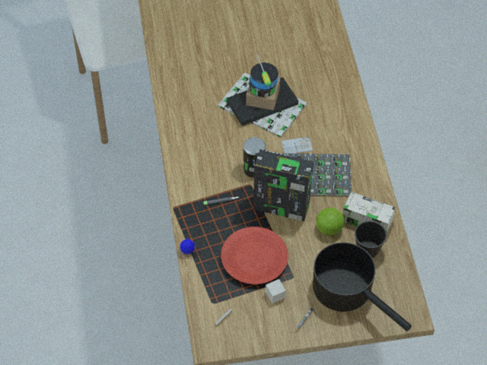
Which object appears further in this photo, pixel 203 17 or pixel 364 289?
pixel 203 17

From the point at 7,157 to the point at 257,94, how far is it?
136.1 cm

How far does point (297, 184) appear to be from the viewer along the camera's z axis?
126.06 inches

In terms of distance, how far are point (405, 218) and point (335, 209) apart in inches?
42.03

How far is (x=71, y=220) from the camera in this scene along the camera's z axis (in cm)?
427.7

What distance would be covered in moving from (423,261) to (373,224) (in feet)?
3.25

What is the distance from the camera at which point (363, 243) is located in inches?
129.62

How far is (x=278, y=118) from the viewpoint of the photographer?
11.655ft

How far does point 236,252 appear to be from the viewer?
10.733 feet

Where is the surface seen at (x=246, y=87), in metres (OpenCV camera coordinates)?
(0.008, -0.300, 3.623)

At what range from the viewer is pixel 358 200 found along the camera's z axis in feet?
10.82

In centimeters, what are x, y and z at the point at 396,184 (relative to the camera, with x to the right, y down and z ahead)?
(58.7, 0.7, 438.7)

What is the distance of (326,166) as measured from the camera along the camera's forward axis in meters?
3.44

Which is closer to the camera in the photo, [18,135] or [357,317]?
[357,317]

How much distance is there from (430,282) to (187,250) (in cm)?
123.2

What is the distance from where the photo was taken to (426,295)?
4.10 m

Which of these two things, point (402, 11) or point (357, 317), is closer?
point (357, 317)
